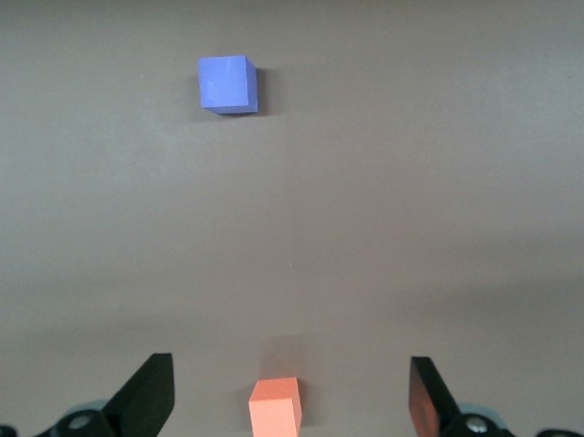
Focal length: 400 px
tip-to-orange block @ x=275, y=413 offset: left by 1.9in, down by 10.0in, forward by 14.1in
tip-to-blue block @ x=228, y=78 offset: left by 4.0in, up by 7.6in, forward by 14.0in
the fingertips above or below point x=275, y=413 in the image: above
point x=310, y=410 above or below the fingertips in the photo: below
